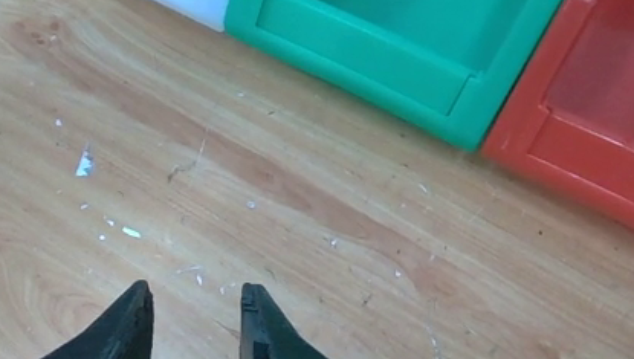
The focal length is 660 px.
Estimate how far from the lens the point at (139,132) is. about 30.4 cm
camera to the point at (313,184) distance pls about 29.4 cm
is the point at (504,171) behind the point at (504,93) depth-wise yep
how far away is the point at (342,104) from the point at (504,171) about 7.7 cm
